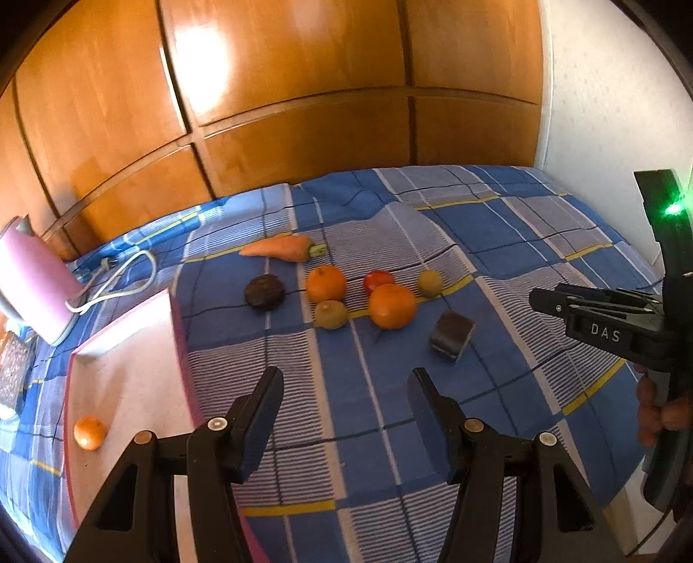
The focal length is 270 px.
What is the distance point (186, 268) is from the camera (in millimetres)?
319

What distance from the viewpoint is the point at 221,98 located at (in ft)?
0.978

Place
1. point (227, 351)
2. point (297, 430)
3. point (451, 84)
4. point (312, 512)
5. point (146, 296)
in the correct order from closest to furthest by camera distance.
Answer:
1. point (312, 512)
2. point (297, 430)
3. point (227, 351)
4. point (146, 296)
5. point (451, 84)

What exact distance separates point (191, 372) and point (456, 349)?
229 millimetres

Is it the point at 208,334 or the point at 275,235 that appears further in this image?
the point at 275,235

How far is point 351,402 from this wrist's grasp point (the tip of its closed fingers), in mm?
68

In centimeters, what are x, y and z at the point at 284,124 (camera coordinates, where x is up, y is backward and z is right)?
(29.5, -36.3, -10.0)

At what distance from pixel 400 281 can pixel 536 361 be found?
0.506 feet

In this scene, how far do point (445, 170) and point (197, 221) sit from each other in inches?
18.14

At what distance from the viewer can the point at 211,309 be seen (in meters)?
0.266

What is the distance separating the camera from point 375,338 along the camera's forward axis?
223 mm

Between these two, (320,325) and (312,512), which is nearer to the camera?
(312,512)

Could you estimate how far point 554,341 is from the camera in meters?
0.179

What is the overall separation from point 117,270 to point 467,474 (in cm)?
57.5

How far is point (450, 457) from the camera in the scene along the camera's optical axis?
62 millimetres

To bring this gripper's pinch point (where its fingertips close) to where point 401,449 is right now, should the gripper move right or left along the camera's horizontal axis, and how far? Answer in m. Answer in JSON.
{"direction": "right", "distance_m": 0.039}

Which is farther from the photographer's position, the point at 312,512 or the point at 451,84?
the point at 451,84

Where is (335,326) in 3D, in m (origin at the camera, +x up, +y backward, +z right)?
(-0.022, -0.229, -0.008)

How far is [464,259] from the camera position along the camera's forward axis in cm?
25.3

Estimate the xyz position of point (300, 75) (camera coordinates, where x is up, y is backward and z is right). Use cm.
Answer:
(36.0, -30.4, -6.9)

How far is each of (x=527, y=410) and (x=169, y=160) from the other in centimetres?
58.2

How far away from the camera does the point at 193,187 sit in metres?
0.392

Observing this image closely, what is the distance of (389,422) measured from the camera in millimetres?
171

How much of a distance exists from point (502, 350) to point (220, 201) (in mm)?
481

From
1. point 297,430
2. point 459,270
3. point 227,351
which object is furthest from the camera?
point 459,270

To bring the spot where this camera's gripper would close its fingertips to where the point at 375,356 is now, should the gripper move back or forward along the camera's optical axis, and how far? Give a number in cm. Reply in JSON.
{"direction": "forward", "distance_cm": 8.1}

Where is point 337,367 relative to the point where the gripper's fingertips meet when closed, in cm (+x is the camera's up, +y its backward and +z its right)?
(-1.8, -7.8, -0.5)
